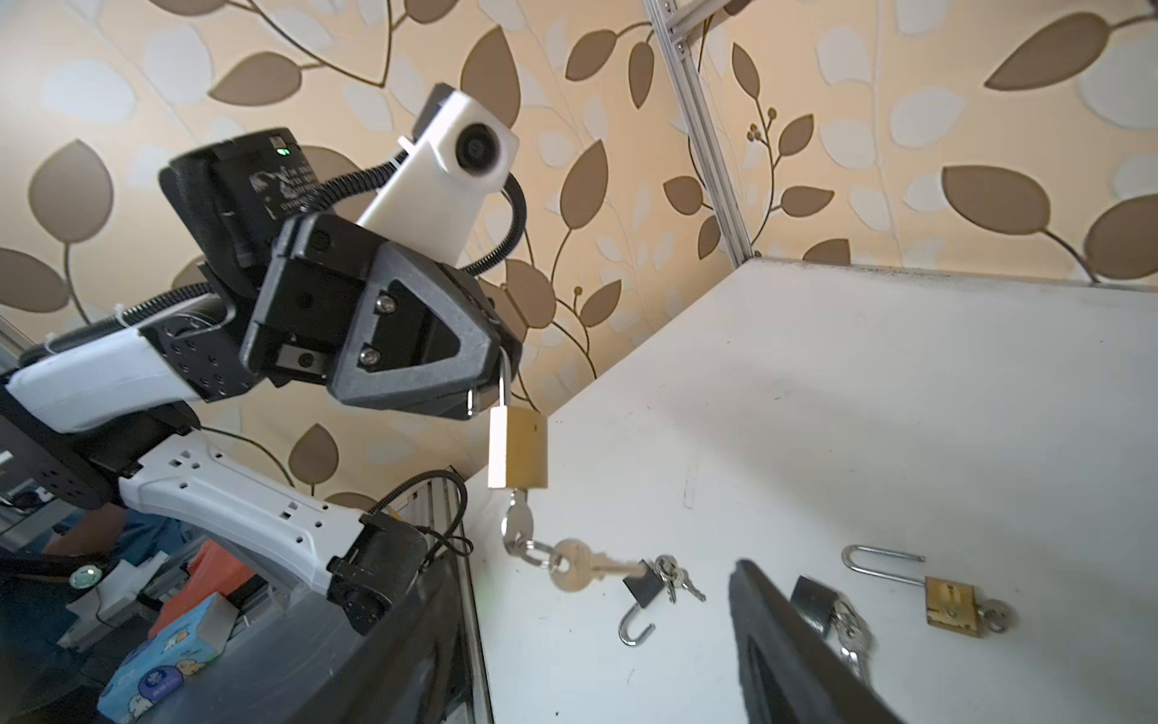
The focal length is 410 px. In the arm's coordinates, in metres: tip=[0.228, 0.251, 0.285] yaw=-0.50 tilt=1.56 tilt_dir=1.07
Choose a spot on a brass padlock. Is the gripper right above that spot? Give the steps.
Brass padlock: at (519, 448)
Going straight down, the gripper lands: below the image
Gap right in the image ≈ -0.019 m
Gap up in the image ≈ 0.042 m
Image right, in the arm's axes = (cos(yaw), sin(yaw)) = (cos(-0.50), sin(-0.50)) = (0.878, -0.479)
Image up, in the arm's axes = (-sin(yaw), cos(yaw)) = (0.479, 0.878)
Move = gap right × image right + gap up × image up = -0.019 × (0.878, -0.479) + 0.042 × (0.479, 0.878) = (0.003, 0.046) m
Target = tip + move = (0.228, 0.251) + (0.003, 0.046) = (0.231, 0.297) m
Distance to move = √(0.003² + 0.046²) = 0.046 m
Lined up (within 0.02 m)? 0.046 ≥ 0.02, so no
